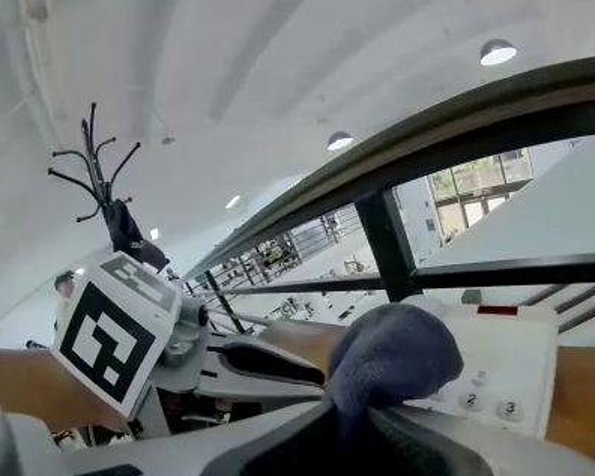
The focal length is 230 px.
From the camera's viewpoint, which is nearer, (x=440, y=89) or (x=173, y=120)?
(x=173, y=120)

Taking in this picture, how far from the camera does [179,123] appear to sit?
4216 millimetres

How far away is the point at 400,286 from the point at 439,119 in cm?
26.8

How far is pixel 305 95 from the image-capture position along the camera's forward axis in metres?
4.83

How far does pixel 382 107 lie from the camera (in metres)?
5.80

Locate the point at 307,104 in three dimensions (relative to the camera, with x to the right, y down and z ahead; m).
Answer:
(0.129, -3.088, 5.112)

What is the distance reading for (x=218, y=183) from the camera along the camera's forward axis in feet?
16.57

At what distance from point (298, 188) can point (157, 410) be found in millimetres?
404

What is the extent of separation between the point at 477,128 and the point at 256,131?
18.564ft

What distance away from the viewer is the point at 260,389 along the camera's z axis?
136mm

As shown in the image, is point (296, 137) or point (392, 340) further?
point (296, 137)

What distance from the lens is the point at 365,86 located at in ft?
15.81

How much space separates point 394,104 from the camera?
5.69 meters

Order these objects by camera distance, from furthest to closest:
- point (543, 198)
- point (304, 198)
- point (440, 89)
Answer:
point (440, 89), point (543, 198), point (304, 198)

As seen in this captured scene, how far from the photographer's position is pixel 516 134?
16.6 cm

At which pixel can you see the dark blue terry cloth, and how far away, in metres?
(383, 346), 0.094 metres

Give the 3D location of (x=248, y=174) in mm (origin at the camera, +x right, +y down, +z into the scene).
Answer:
(-1130, -1458, 5385)

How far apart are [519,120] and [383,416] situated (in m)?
0.28
